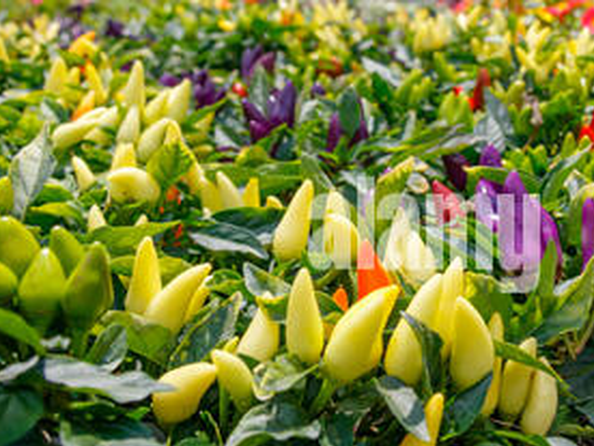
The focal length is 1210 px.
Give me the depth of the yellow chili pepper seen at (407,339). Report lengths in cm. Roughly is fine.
The yellow chili pepper seen at (407,339) sits about 46 centimeters away.
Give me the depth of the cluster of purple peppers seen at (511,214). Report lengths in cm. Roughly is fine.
The cluster of purple peppers seen at (511,214) sits about 52 centimeters away.
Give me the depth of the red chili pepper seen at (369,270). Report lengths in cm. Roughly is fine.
The red chili pepper seen at (369,270) sits about 49 centimeters away.
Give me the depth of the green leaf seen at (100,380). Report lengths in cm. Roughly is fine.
The green leaf seen at (100,380) sits about 43 centimeters away.
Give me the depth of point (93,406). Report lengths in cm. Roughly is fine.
Point (93,406) sits about 45 centimeters away.
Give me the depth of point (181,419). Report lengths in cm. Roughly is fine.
Point (181,419) sits about 48 centimeters away.
